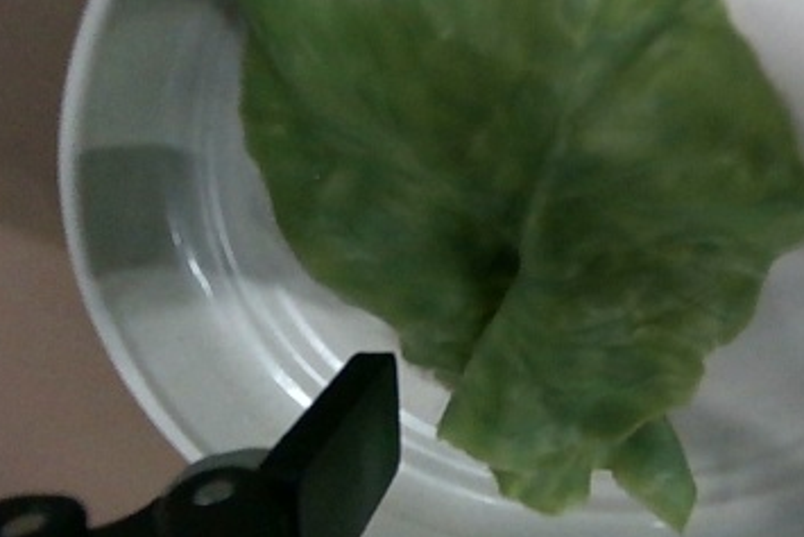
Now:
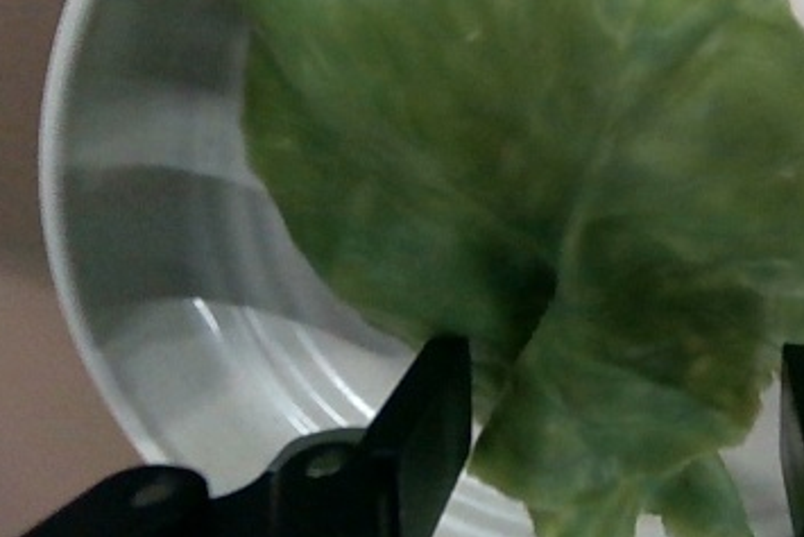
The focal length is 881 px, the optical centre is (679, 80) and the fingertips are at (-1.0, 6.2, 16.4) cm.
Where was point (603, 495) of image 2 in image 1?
[562, 457]
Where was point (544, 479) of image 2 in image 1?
[508, 443]
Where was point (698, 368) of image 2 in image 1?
[648, 335]
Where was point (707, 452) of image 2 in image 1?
[657, 413]
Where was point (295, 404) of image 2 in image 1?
[279, 364]
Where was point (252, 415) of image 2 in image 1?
[241, 374]
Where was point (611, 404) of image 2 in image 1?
[569, 370]
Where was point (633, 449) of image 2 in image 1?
[589, 414]
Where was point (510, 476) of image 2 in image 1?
[476, 440]
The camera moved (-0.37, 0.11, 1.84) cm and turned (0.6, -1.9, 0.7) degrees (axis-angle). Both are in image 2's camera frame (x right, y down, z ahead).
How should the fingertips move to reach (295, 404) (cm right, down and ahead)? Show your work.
Same point in image 1: (279, 364)
Lens distortion: small
Without the rotation = (279, 364) rotated by (-0.6, 1.9, -0.7) degrees = (316, 375)
Shift in y = 375 - 404 = -29 px
Pixels from centre = 375 - 80 = 295 px
Depth = (focal length · move down - pixels from centre · move ahead) / shift = (881 · 0.11 - 295 · 1.84) / (-29) = (96.91 - 542.8) / (-29) = -445.89 / (-29) = 15.4 cm
Right of the camera = (x - centre x) · depth / focal length = (295 - 679) · 15.4 / 881 = -6.7 cm
Down from the camera = (y - centre y) · depth / focal length = (404 - 80) · 15.4 / 881 = 5.7 cm
Offset = (right, down, depth) - fingertips = (-6.7, 5.7, 15.4) - (-1.0, 6.2, 16.4) = (-5.7, -0.5, -1.0) cm
Between the fingers? no
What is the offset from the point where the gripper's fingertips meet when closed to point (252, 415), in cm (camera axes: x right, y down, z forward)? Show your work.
Same point in image 1: (241, 374)
Lens distortion: small
Without the rotation = (241, 374) rotated by (-0.6, 1.9, -0.7) degrees = (279, 385)
Shift in y = 385 - 415 = -30 px
Pixels from centre = 385 - 80 = 305 px
Depth = (focal length · move down - pixels from centre · move ahead) / shift = (881 · 0.11 - 305 · 1.84) / (-30) = (96.91 - 561.2) / (-30) = -464.29 / (-30) = 15.5 cm
Right of the camera = (x - centre x) · depth / focal length = (252 - 679) · 15.5 / 881 = -7.5 cm
Down from the camera = (y - centre y) · depth / focal length = (415 - 80) · 15.5 / 881 = 5.9 cm
Offset = (right, down, depth) - fingertips = (-7.5, 5.9, 15.5) - (-1.0, 6.2, 16.4) = (-6.5, -0.3, -0.9) cm
Between the fingers? no
